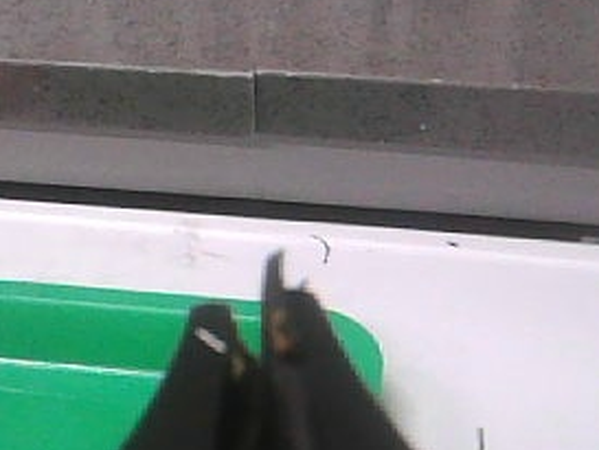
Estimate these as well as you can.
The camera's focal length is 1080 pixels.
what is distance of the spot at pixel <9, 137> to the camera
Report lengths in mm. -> About 622 millimeters.
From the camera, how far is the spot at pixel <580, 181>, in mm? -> Somewhere near 590 millimeters.
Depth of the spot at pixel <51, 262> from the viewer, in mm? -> Roughly 586 millimeters from the viewpoint.
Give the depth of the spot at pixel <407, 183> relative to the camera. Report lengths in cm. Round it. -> Maybe 61 centimeters.
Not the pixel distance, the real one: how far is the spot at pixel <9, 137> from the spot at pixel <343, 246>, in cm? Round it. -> The distance is about 20 centimeters.
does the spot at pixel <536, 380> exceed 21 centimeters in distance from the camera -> yes
